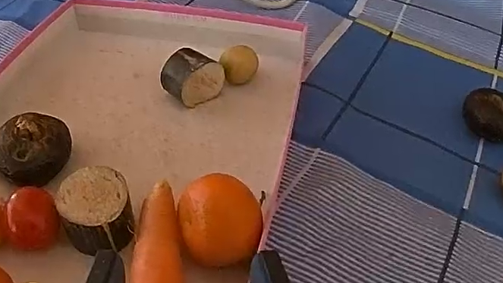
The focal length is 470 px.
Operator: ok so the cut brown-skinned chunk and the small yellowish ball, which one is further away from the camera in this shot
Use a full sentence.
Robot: Of the cut brown-skinned chunk and the small yellowish ball, the one with the larger depth is the small yellowish ball.
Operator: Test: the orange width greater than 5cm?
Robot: no
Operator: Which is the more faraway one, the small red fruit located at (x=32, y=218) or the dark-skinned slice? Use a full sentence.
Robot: Seen from the camera, of the small red fruit located at (x=32, y=218) and the dark-skinned slice the further one is the dark-skinned slice.
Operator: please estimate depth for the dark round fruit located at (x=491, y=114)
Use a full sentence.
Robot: The distance between the lens and the dark round fruit located at (x=491, y=114) is 26.0cm.
